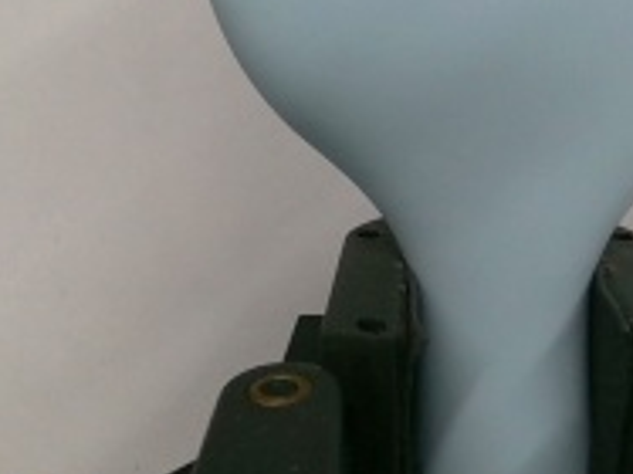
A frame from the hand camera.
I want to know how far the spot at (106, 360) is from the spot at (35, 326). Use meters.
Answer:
0.020 metres
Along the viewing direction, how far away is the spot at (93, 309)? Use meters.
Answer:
0.185 metres
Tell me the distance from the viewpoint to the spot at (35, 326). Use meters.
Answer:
0.185 metres
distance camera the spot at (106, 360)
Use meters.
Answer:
0.179 metres
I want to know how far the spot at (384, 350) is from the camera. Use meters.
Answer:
0.075 metres
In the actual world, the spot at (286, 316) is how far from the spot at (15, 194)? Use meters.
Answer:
0.076 metres
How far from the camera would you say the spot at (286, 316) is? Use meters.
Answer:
0.177 metres
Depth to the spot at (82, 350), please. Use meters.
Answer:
0.181 metres
